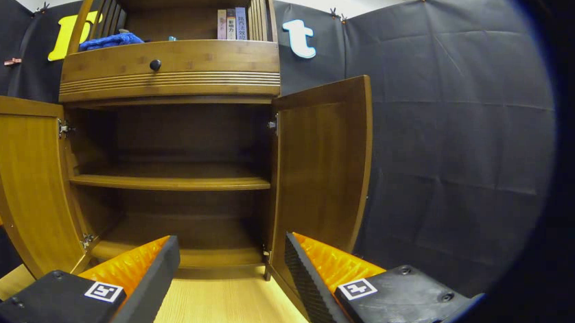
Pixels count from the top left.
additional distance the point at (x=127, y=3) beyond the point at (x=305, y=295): 37.5 centimeters
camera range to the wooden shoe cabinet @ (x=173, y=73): 38.5 centimeters
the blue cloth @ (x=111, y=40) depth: 34.0 centimeters
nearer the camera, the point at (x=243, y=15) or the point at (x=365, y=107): The point at (x=365, y=107)
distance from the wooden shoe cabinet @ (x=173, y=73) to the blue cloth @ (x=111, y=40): 23.9 centimeters
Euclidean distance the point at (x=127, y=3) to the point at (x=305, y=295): 107.3 centimeters
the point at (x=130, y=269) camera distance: 8.3 centimeters
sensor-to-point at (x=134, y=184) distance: 42.8 centimeters
